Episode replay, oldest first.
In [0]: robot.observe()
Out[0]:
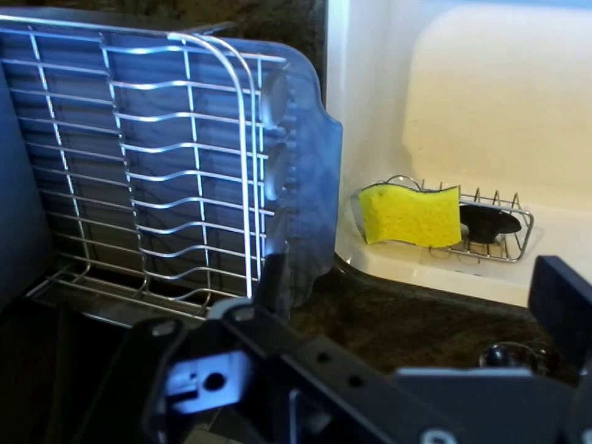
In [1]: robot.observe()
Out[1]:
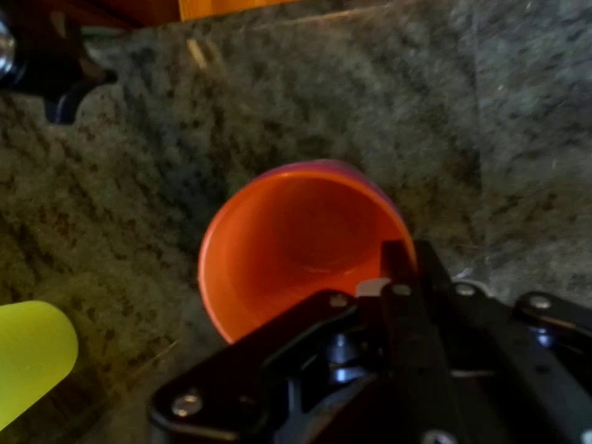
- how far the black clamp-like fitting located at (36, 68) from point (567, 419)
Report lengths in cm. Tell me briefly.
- That's roughly 18.7 cm.
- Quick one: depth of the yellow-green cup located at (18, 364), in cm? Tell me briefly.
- The yellow-green cup located at (18, 364) sits about 25.5 cm away.
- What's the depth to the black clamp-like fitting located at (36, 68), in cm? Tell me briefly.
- Looks like 16.6 cm.
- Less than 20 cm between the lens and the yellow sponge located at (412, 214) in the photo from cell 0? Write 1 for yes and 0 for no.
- 0
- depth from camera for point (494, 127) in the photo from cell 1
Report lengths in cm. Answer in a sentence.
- Point (494, 127) in the photo from cell 1 sits about 23.4 cm away.
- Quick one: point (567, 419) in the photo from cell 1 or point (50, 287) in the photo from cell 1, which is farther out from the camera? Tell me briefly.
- Point (50, 287) in the photo from cell 1 is farther.
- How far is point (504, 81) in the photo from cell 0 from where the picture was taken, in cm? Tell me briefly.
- Its depth is about 57.9 cm.
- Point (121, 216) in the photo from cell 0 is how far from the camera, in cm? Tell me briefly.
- 54.8 cm from the camera.
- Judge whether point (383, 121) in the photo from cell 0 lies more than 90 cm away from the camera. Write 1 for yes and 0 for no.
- 0
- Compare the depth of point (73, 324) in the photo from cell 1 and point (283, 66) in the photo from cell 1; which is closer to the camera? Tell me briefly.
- Looks like point (283, 66) in the photo from cell 1.
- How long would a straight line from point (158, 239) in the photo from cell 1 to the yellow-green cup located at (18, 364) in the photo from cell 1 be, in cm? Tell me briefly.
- Best guess: 9.9 cm.
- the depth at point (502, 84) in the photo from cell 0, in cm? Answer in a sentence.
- The camera is 58.2 cm from point (502, 84) in the photo from cell 0.
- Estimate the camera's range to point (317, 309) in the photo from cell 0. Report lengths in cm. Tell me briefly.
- 57.8 cm.
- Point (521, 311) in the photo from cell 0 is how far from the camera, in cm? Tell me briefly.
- Approximately 48.9 cm.
